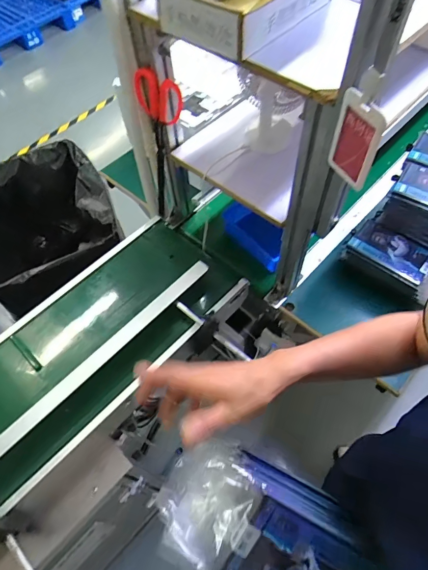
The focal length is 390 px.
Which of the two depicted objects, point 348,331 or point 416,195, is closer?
point 348,331

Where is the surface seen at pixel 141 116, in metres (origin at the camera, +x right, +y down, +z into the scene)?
(-0.146, -0.337, 0.772)

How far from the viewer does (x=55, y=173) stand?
4.717 ft

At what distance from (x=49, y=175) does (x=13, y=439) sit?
3.481 feet

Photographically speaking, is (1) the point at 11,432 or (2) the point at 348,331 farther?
(1) the point at 11,432

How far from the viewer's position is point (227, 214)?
973 mm

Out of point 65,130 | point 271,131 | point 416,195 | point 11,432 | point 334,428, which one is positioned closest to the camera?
point 11,432

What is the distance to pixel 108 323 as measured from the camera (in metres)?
0.795

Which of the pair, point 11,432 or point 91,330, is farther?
point 91,330

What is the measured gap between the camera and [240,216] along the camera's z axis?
898 millimetres

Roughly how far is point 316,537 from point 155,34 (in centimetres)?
72.3

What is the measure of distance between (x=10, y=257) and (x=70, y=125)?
3.903 feet

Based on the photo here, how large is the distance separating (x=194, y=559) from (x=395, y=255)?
661 mm

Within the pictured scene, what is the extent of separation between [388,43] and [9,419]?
2.657ft

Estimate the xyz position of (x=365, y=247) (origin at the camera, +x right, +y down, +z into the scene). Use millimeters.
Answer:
(320, -79, 813)

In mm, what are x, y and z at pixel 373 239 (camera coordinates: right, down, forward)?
(341, -98, 826)

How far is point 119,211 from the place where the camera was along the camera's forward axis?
1.195 meters

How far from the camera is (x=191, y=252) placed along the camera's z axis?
87.3 cm

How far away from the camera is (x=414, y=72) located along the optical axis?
0.902m

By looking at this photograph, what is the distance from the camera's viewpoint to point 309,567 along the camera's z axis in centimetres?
37.0

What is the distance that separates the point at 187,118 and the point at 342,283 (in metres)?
0.533

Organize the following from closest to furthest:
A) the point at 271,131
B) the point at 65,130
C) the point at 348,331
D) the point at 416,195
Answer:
the point at 348,331 → the point at 416,195 → the point at 271,131 → the point at 65,130

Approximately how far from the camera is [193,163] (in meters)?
0.885
